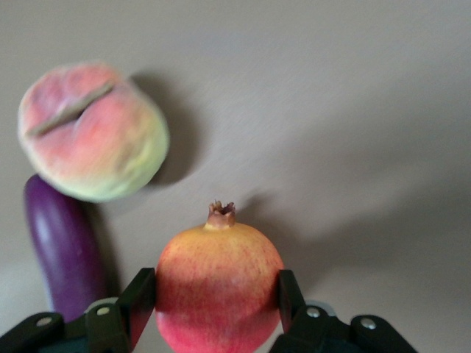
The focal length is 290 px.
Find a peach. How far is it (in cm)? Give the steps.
Location: (93, 135)
Edge pixels: (34, 83), (146, 182)
Span in pixels = sqrt((146 - 34)**2 + (182 - 83)**2) = 149 px
True span ~ 8.0 cm
Depth = focal length * true span / span in pixels = 290 * 8.0 / 149 = 15.6 cm
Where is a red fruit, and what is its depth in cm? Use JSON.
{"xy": [218, 268], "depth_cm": 13.2}
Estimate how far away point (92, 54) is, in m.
0.21
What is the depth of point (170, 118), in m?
0.20
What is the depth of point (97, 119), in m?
0.14
